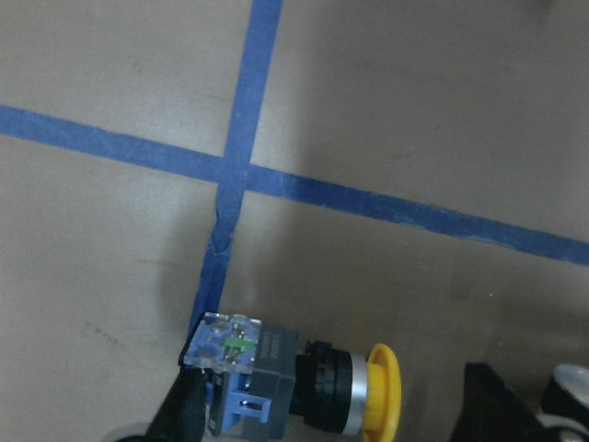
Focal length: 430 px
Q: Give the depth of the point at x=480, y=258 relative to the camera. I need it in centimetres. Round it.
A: 18
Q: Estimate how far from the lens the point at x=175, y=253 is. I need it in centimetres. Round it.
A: 17
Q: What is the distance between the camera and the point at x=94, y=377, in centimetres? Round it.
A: 18
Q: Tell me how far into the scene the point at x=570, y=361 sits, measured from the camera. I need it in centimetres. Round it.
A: 20
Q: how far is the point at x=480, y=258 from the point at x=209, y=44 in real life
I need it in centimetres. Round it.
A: 13
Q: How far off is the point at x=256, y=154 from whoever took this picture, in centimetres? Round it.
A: 16
